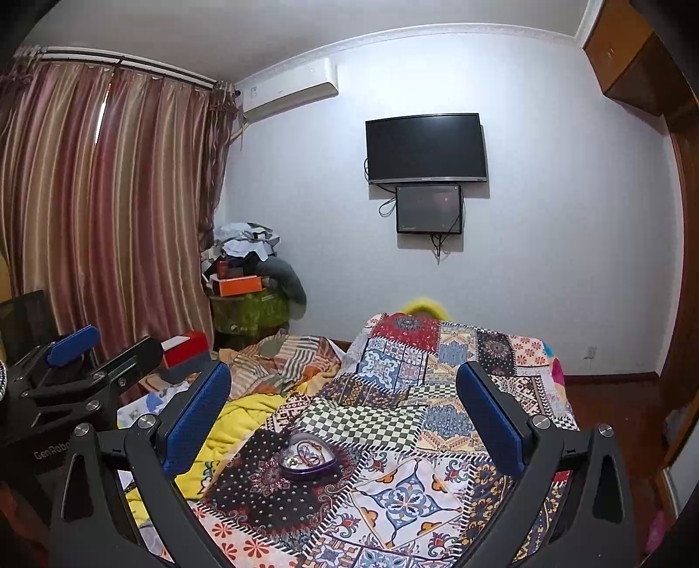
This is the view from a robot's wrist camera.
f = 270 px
The depth of point <158, 260> is one hundred fifty-seven centimetres.
The scene depth at point <451, 98> is one hundred twenty-eight centimetres.
Of point <353, 428> and point <194, 359>, the one with the larger depth is point <194, 359>.
Seen from the camera, point <551, 236> lies at a depth of one hundred twenty-two centimetres.
